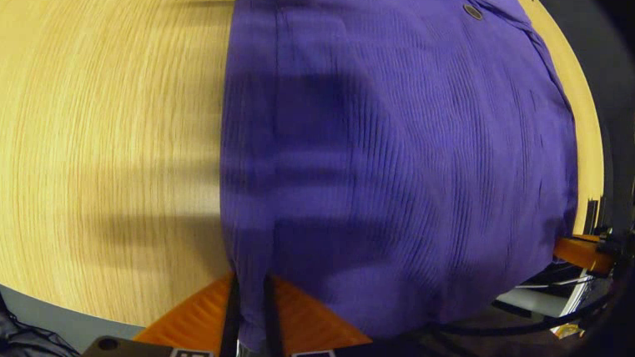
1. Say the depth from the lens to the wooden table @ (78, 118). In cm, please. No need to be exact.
Roughly 12 cm.
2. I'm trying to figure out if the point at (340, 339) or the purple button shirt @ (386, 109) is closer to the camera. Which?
the point at (340, 339)
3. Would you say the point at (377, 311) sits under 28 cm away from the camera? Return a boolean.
True
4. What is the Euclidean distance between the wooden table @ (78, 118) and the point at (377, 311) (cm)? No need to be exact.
Just about 26 cm.
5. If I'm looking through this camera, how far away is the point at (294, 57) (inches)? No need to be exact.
It's 6 in away.
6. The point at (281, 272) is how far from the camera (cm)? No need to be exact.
About 15 cm from the camera.
